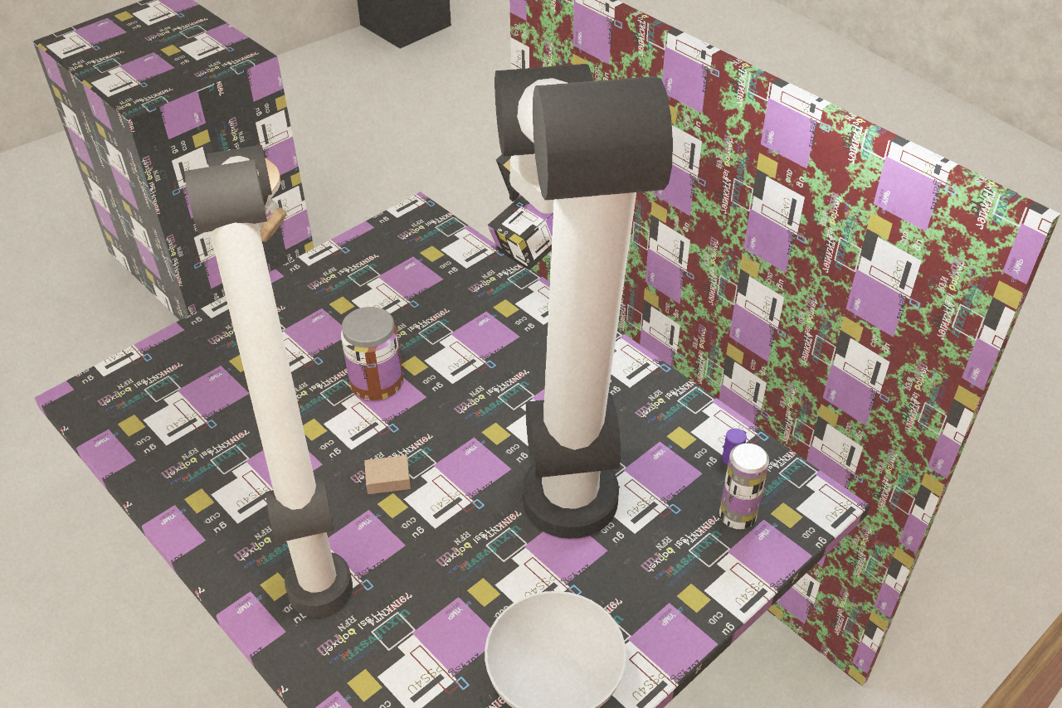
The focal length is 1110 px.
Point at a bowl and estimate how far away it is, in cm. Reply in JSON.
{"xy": [555, 652], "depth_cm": 143.5}
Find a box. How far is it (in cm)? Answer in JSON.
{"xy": [387, 474], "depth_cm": 161.9}
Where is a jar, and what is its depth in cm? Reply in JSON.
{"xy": [372, 353], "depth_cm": 167.6}
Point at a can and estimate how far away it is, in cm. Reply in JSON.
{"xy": [743, 486], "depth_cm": 150.1}
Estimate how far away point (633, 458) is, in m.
1.668
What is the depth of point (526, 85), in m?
1.346
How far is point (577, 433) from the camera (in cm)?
142.3
